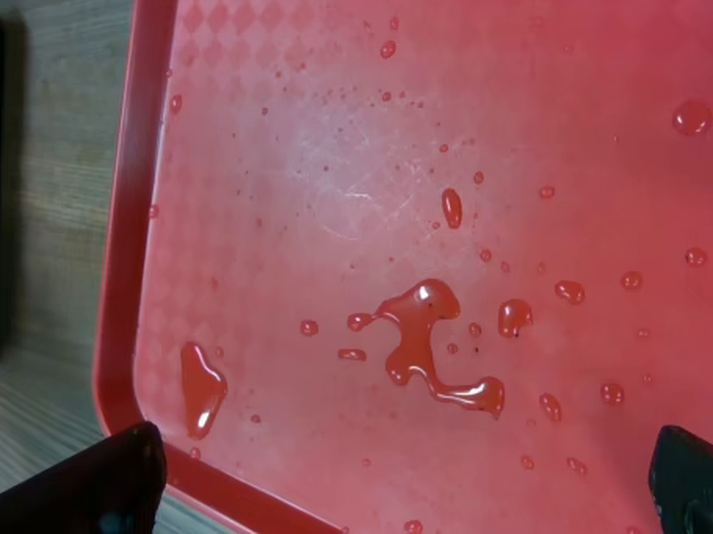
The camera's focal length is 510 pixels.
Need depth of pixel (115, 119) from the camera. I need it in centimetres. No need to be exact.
31
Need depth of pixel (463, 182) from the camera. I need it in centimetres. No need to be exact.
20
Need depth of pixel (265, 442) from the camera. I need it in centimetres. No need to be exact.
25
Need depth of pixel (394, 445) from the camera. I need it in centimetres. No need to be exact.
21
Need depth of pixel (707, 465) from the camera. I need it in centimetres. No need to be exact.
7
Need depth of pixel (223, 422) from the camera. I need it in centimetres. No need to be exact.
27
